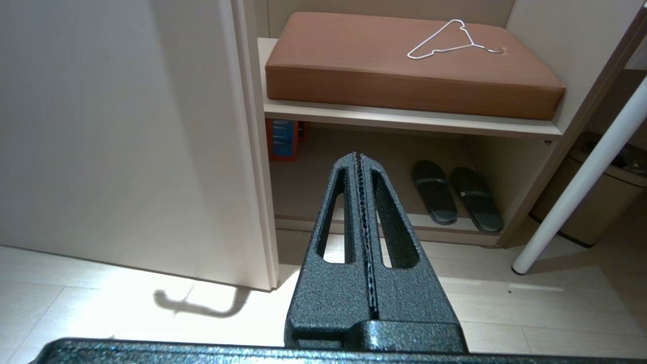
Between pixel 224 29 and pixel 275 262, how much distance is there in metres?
0.548

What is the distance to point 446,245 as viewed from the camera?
3.294 feet

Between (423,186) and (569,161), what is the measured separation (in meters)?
0.399

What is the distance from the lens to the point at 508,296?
893 mm

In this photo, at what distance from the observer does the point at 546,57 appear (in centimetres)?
81.6

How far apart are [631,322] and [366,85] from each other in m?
0.934

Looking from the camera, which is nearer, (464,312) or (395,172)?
(464,312)

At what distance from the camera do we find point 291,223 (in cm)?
103.3

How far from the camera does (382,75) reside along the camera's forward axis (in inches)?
29.21

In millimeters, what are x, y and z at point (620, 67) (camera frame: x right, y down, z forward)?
(584, -221, 636)

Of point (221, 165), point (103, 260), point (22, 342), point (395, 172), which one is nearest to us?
point (221, 165)

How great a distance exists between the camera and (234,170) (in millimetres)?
611

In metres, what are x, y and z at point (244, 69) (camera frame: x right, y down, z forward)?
(-0.118, -0.166, 0.488)

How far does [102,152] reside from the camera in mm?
639

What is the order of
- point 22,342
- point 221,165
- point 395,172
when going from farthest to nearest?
point 395,172
point 22,342
point 221,165

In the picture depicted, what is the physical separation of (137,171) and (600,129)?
1072mm

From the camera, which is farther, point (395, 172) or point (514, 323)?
point (395, 172)

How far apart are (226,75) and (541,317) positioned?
960mm

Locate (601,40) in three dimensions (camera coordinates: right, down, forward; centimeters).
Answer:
(55.4, -27.9, 64.5)

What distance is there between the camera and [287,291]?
88.0 cm

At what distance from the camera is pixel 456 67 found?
76.5cm

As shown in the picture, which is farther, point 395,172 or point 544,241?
point 395,172

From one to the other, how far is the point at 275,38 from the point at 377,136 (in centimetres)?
52.7
